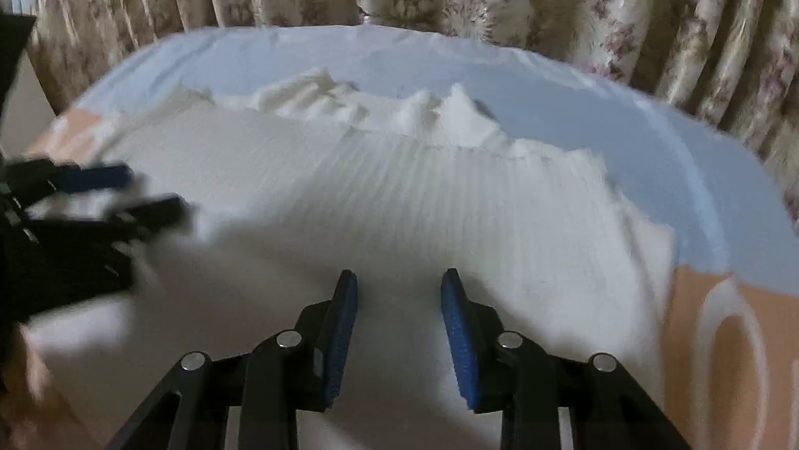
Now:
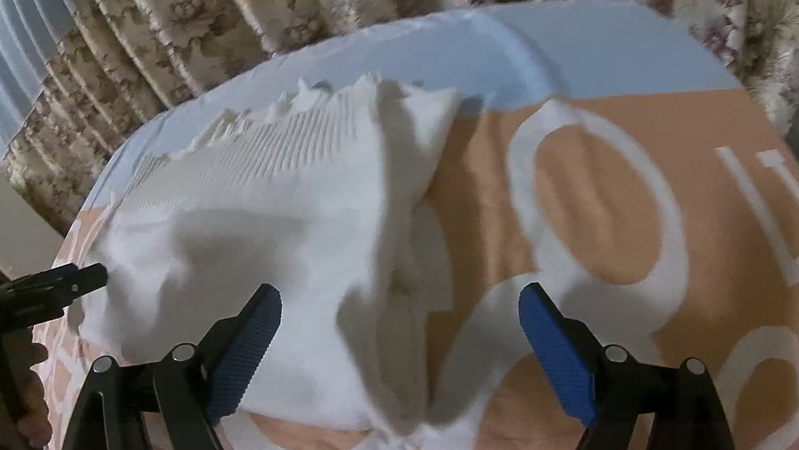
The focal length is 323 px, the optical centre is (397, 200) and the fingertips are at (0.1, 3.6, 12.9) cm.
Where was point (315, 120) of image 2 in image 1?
[493, 171]
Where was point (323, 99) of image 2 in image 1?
[499, 141]
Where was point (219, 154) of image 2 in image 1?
[322, 147]
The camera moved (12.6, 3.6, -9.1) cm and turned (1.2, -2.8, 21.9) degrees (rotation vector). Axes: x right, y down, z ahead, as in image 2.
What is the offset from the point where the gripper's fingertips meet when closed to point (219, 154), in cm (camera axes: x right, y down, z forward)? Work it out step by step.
Same point in image 1: (322, 147)
Lens distortion: too large to triangulate
Estimated depth: about 29.0 cm
Right of the camera: about -18.0 cm
Down from the camera: about -4.6 cm
Offset = (right, down, depth) - fingertips = (-18.0, -4.6, 29.0) - (0.1, 3.6, 12.9) = (-18.1, -8.2, 16.1) cm
Would the fingertips close on that exact spot? no
